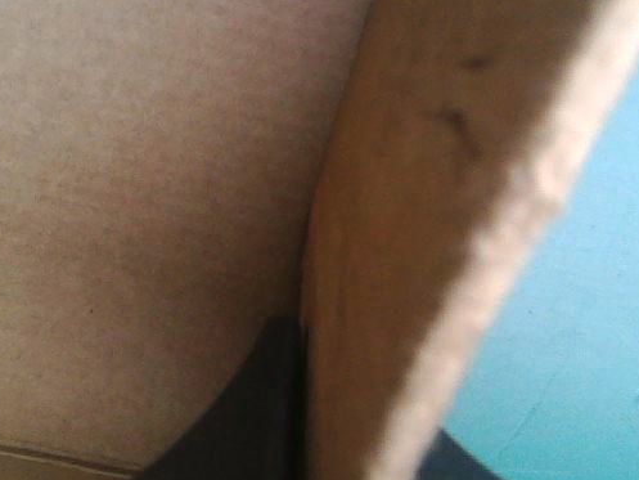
From this vantage point, how far off is the spot at pixel (516, 358)? Use cm. Reply in plain English.
That's 17.2 centimeters.
I need the actual distance from the spot at pixel (503, 335) to the spot at pixel (266, 375), not the on-screen one. Use cm. Reply in plain English.
Approximately 9.3 centimeters.
Is the spot at pixel (365, 398) less than 4 centimeters out from the lens? Reply YES or NO.
NO.
How far back from the lens is the spot at pixel (277, 323)? Use cm. Reply in plain English.
11.5 centimeters or so.
Find the depth of the spot at pixel (266, 375). Use cm. Reply in plain English.
I'd say 9.6 centimeters.
Give an estimate of the distance between the spot at pixel (391, 470) and the spot at pixel (516, 358). Use cm. Reply in plain English.
Just about 10.9 centimeters.
Is it the spot at pixel (503, 335) or the spot at pixel (391, 470) that's farther from the camera? Reply in plain English.
Farther: the spot at pixel (503, 335)
